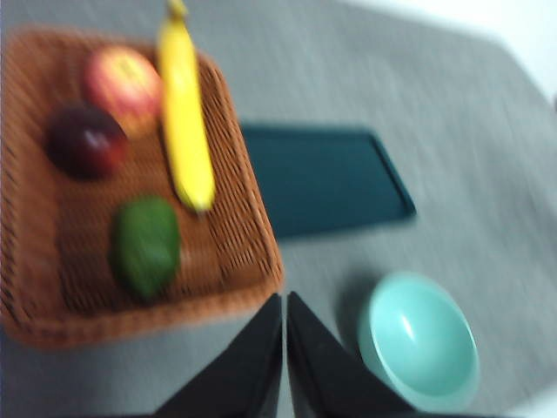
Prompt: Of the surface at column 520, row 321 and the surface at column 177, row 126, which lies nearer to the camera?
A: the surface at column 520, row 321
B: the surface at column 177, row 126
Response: B: the surface at column 177, row 126

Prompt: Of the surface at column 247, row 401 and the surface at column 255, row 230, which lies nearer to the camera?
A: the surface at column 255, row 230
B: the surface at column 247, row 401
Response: B: the surface at column 247, row 401

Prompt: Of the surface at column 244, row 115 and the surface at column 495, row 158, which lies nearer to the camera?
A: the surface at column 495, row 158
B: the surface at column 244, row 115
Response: B: the surface at column 244, row 115

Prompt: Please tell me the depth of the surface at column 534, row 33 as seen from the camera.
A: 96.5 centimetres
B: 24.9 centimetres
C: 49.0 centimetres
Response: A: 96.5 centimetres

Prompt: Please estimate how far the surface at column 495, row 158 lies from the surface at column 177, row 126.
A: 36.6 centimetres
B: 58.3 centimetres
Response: B: 58.3 centimetres

